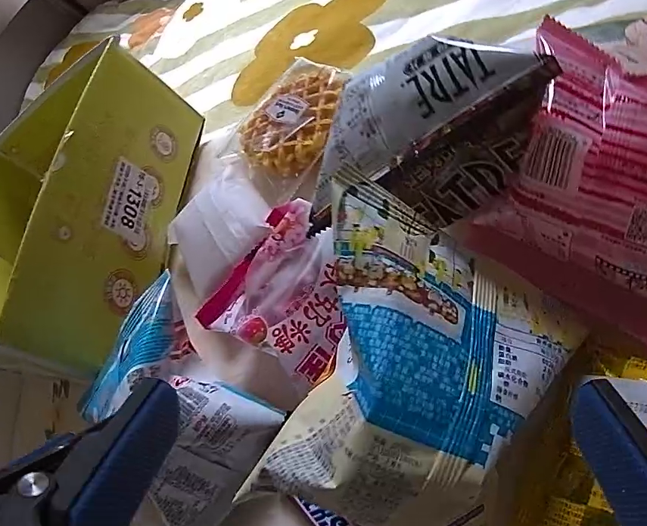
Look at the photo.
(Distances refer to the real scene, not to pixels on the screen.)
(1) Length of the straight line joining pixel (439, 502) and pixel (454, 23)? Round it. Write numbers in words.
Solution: Fifty-nine centimetres.
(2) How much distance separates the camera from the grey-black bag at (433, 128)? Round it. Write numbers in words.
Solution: Fifteen centimetres.
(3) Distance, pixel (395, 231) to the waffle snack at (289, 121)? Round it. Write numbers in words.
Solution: Seventeen centimetres.
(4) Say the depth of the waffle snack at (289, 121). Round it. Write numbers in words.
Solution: Twenty-nine centimetres.
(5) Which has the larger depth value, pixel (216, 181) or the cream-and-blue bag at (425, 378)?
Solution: Pixel (216, 181).
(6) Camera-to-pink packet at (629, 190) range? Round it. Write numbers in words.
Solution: Thirteen centimetres.
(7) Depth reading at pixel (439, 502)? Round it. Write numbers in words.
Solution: Twelve centimetres.
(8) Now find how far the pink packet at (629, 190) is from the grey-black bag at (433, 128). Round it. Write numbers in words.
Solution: Seven centimetres.
